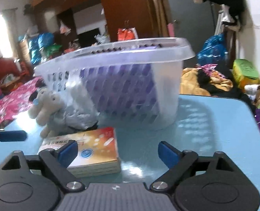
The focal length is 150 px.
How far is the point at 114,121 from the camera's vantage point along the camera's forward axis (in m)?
0.243

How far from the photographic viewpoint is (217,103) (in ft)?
0.865

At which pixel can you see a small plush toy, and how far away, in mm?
(47, 109), 207 mm

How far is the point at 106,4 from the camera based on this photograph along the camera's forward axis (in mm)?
2036

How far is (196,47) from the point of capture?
7.262ft

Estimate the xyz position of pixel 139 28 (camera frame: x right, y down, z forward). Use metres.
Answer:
(0.177, -1.227, 2.098)

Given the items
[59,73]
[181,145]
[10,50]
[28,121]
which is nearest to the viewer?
[181,145]

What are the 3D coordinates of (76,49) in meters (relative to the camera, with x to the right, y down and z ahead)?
(-1.117, -1.199, 2.769)

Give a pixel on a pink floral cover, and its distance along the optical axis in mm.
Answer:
(1,105), 1060 mm

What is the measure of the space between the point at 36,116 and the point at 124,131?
0.486ft

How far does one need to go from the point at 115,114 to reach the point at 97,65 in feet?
0.289

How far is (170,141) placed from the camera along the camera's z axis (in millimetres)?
201

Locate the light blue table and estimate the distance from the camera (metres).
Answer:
(208, 125), 0.214 metres

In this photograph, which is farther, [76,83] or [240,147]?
[76,83]

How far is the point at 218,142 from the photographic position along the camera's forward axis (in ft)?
0.587

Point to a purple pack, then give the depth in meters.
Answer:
(120, 90), 0.202 meters

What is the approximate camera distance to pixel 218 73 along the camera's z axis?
3.057ft

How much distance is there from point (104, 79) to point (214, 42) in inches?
62.16

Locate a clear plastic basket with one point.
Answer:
(171, 86)

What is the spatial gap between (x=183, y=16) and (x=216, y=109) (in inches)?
96.31

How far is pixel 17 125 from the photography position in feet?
1.020

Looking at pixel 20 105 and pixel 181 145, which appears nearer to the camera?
pixel 181 145
